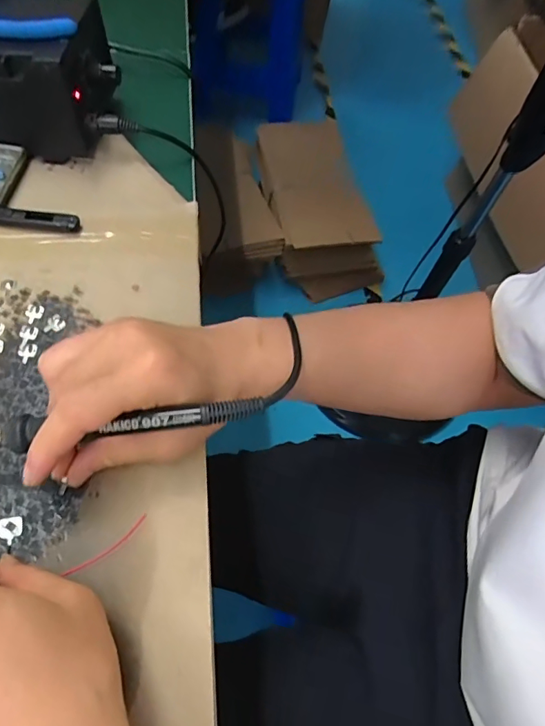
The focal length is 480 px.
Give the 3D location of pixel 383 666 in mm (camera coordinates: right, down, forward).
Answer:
(93, 261, 401)

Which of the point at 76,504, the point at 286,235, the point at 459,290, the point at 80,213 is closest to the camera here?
the point at 76,504

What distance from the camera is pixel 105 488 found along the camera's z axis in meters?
0.29

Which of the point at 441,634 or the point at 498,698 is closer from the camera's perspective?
the point at 498,698

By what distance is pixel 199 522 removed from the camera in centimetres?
28.0

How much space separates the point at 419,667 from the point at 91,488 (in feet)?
1.03

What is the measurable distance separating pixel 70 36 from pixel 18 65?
4.7 cm

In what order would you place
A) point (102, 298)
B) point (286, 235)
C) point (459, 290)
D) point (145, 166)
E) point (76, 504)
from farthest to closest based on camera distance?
point (459, 290) → point (286, 235) → point (145, 166) → point (102, 298) → point (76, 504)

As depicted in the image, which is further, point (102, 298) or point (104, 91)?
point (104, 91)

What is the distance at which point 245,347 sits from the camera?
0.31 meters

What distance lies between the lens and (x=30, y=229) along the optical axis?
387 mm

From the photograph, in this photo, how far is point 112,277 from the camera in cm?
37.6

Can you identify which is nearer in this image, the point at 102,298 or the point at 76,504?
the point at 76,504

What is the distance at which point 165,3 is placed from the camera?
2.071ft

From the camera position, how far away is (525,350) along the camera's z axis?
13.33 inches

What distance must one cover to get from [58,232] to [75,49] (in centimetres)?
15.7

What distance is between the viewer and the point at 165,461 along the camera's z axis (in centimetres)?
28.7

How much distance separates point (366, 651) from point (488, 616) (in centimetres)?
15.0

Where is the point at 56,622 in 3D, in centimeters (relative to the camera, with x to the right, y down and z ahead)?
(-9.2, 11.1, 18.5)

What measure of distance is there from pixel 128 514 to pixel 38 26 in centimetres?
38.3

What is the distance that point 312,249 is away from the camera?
4.060ft

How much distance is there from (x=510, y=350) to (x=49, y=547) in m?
0.33

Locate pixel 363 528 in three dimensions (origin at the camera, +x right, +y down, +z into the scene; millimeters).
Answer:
(82, 158, 450)
